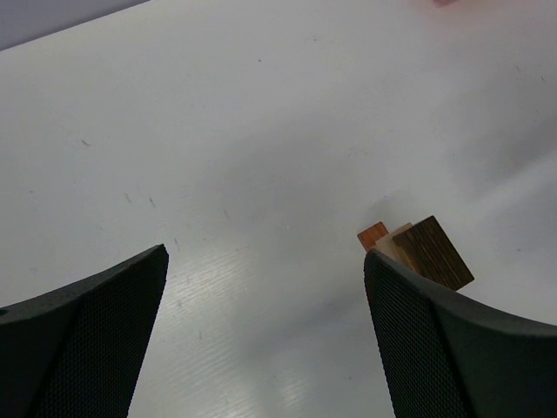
camera depth of the spot at (257, 151): 41.1 centimetres
camera depth of the spot at (419, 192): 40.9 centimetres
camera depth of the spot at (450, 222): 40.1 centimetres
camera depth of the spot at (122, 333): 10.8 centimetres
camera depth of the spot at (346, 282): 37.9 centimetres
